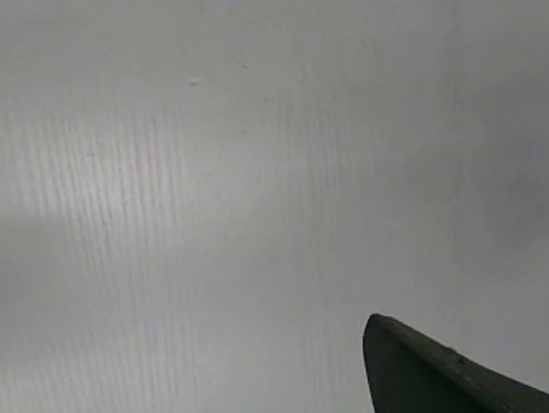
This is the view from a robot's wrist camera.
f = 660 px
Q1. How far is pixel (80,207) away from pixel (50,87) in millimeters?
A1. 56 millimeters

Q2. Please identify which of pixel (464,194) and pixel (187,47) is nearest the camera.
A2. Pixel (187,47)

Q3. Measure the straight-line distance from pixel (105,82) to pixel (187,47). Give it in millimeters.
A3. 45 millimeters

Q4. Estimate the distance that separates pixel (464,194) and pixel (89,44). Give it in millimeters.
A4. 241 millimeters

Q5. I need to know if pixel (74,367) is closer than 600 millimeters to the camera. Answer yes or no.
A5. Yes

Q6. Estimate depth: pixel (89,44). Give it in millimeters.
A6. 297 millimeters

